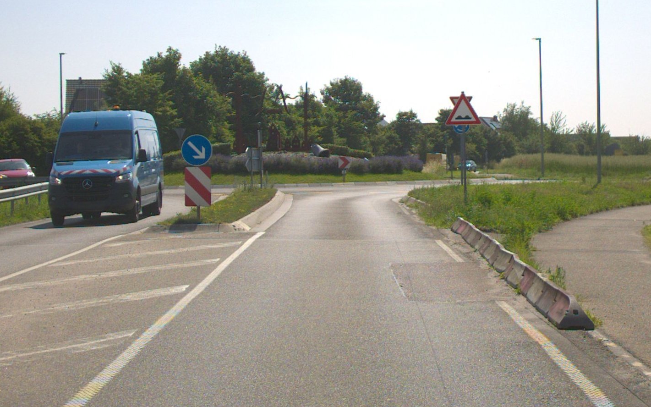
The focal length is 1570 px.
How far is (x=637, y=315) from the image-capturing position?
14594 millimetres

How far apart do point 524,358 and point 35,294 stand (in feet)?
22.8

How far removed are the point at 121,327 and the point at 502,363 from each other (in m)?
3.74

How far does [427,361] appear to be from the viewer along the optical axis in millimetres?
11457

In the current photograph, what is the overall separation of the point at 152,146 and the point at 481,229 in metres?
11.5

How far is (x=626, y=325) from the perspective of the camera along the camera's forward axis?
13.7 meters

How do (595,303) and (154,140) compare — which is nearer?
(595,303)

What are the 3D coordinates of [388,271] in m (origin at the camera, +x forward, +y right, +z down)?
(19.61, 0.79, 0.84)

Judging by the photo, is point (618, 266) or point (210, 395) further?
point (618, 266)

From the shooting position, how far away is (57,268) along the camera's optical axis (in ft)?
67.0

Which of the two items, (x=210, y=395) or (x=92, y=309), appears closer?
(x=210, y=395)

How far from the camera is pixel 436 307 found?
15.4m

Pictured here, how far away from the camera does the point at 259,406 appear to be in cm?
945

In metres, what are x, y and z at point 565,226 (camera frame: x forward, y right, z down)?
(31.54, 4.83, 0.45)

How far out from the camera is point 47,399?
31.7 feet

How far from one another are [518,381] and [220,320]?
167 inches

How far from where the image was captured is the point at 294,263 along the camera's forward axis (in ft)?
69.0

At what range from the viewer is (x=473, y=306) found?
15598mm

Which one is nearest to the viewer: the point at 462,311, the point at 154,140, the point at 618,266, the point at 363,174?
the point at 462,311

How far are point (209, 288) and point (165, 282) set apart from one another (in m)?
0.85

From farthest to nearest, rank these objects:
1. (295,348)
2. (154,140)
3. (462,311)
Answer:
(154,140) → (462,311) → (295,348)

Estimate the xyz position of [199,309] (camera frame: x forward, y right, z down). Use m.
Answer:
(15.04, -1.21, 1.00)

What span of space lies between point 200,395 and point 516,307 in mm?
6146
